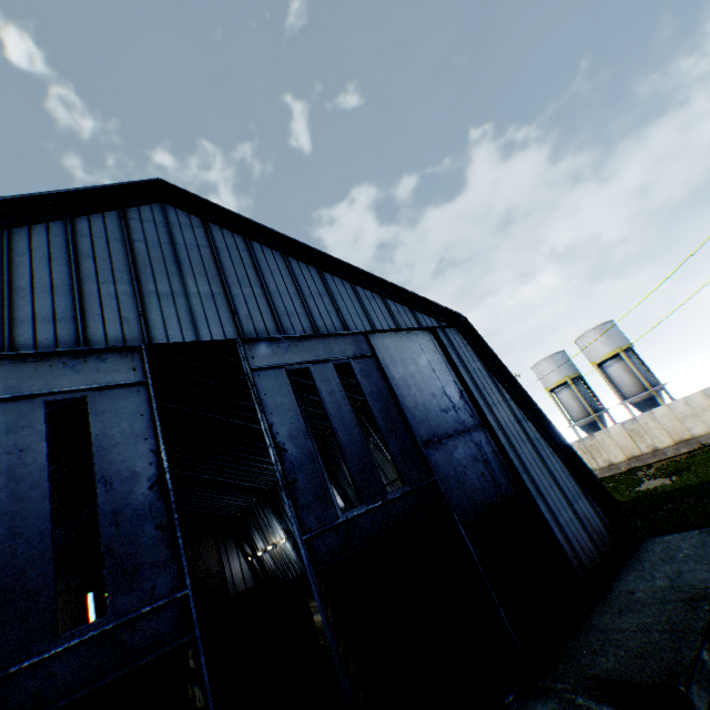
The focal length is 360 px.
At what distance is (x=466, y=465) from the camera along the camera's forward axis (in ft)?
38.8

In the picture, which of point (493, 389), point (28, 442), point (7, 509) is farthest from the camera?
point (493, 389)

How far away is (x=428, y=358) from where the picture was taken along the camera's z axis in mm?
14000

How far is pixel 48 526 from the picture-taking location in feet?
20.2

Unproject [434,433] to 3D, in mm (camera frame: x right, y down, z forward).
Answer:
(2667, 2630, 11938)

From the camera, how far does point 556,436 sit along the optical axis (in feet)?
49.1

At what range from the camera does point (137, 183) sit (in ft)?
36.8

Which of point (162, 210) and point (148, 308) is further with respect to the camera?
point (162, 210)

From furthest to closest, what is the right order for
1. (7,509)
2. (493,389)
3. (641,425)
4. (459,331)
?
(641,425)
(459,331)
(493,389)
(7,509)

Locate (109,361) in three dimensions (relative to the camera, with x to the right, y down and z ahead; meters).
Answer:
(-5.61, 0.14, 8.11)

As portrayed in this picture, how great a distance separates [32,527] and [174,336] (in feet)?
15.8

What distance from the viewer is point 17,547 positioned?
5836 millimetres

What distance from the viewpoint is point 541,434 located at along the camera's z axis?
14.8 metres

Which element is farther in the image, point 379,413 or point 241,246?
point 241,246

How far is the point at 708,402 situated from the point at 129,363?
3604 centimetres

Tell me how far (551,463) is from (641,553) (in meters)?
3.95

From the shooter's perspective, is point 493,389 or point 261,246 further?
point 493,389

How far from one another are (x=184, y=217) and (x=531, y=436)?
50.4 feet

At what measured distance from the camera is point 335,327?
12461 mm

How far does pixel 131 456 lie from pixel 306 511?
396cm

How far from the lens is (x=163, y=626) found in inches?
242

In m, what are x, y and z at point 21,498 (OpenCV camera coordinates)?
(-5.80, 2.50, 6.18)

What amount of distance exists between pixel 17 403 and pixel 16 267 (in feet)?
12.0
